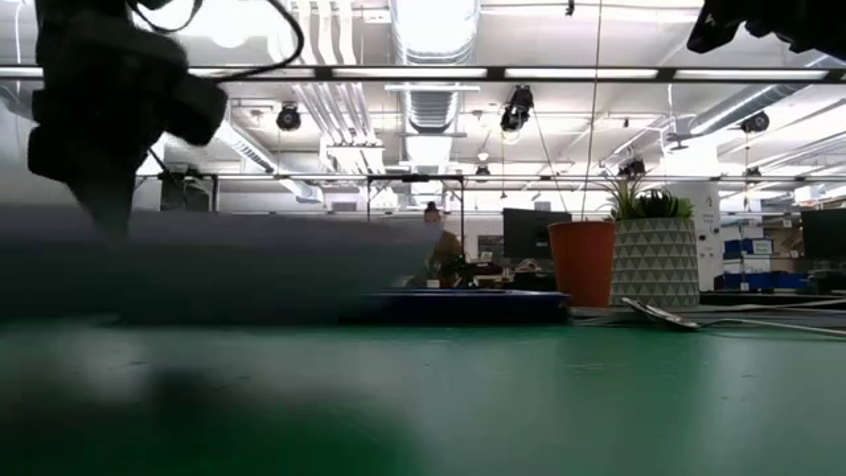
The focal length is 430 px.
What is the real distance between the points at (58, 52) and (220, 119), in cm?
11.4
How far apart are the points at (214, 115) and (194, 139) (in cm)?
4.4
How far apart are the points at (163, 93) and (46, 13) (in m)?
0.073
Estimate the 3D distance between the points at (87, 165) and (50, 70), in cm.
6.1
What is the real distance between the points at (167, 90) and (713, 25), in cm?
47.9
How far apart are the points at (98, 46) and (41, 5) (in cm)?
11.7
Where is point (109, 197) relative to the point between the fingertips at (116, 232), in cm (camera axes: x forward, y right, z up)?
-0.6, -0.1, 2.2
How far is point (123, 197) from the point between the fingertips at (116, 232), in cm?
2.3
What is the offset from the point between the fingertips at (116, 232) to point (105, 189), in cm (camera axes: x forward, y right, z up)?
-0.7, -0.2, 2.7
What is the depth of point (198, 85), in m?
0.329
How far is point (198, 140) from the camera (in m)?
0.362
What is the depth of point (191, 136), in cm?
35.8
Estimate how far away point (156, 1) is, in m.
0.307
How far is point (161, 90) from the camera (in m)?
0.303
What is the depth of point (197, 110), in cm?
33.0
